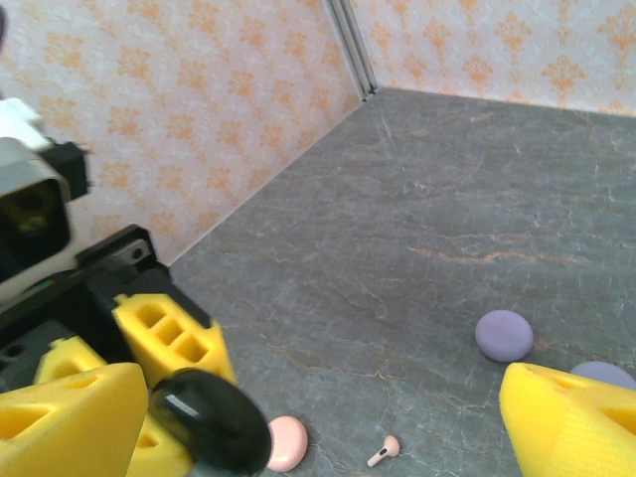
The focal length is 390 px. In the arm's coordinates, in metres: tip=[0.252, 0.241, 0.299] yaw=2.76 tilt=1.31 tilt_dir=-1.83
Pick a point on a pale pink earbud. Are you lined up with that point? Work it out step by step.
Pale pink earbud: pixel (392, 446)
Where the gripper would land if lowered vertically: below the image
Gap right in the image ≈ -0.053 m
Gap up in the image ≈ 0.079 m
Image right, in the arm's axes = (cos(yaw), sin(yaw)) = (cos(2.76), sin(2.76)) = (-0.928, 0.372)
Image up, in the arm's axes = (-sin(yaw), cos(yaw)) = (-0.372, -0.928)
Move = gap right * image right + gap up * image up = -0.053 * (-0.928, 0.372) + 0.079 * (-0.372, -0.928) = (0.020, -0.093) m
New position = tip + move = (0.252, 0.241) + (0.020, -0.093) = (0.272, 0.148) m
Distance to move = sqrt(0.020^2 + (-0.093)^2) = 0.095 m
Lined up (within 0.02 m)? 0.095 >= 0.02, so no
